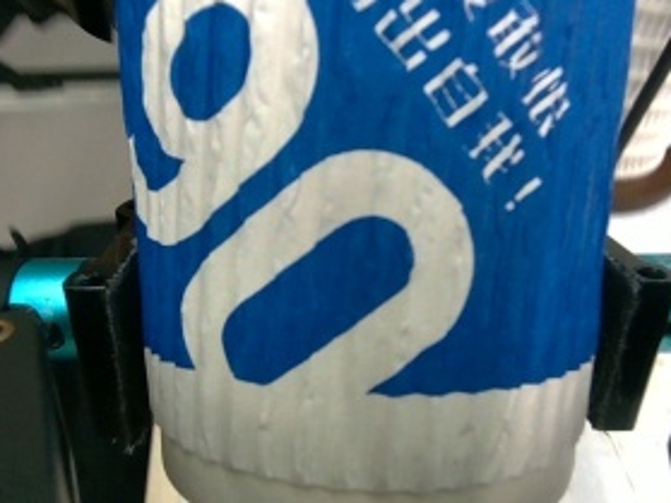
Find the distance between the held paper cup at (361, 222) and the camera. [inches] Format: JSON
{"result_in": 2.5}
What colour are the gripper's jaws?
Black
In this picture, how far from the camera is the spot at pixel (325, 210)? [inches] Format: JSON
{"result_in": 2.5}
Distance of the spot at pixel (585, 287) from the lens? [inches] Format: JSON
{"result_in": 2.8}
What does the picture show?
A blue and white ridged paper cup with Chinese writing is held between two black gripper jaws, with a blurry background behind it.
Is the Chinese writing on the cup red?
No, it's white.
